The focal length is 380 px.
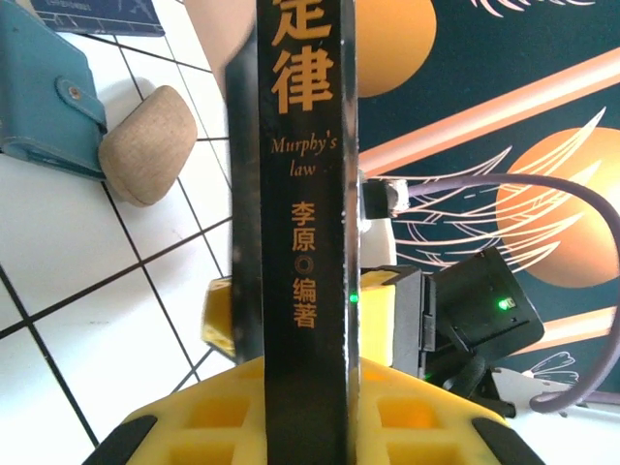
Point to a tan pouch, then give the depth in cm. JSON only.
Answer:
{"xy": [145, 145], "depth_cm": 29.9}

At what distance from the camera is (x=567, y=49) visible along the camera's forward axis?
1.626ft

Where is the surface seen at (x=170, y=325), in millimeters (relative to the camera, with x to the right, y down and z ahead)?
(-114, 75, 317)

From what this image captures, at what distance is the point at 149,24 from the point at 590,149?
0.578 meters

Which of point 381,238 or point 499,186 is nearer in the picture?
point 381,238

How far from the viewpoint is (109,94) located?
337 mm

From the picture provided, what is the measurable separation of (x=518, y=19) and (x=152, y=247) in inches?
21.07

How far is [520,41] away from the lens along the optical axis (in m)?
0.506

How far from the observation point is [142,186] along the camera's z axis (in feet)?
0.950

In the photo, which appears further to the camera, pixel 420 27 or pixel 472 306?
pixel 420 27

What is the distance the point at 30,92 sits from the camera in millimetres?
242

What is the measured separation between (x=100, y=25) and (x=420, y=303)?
36.3cm

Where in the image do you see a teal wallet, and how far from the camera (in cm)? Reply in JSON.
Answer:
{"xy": [44, 92], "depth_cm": 25.2}

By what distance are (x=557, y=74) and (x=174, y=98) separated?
48.7 centimetres

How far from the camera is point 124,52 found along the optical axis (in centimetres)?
37.5

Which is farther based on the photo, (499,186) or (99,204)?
(499,186)

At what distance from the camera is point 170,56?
1.498 ft

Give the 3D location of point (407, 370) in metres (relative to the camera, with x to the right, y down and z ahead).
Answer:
(0.042, 0.058, 0.163)

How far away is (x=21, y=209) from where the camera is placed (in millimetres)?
231
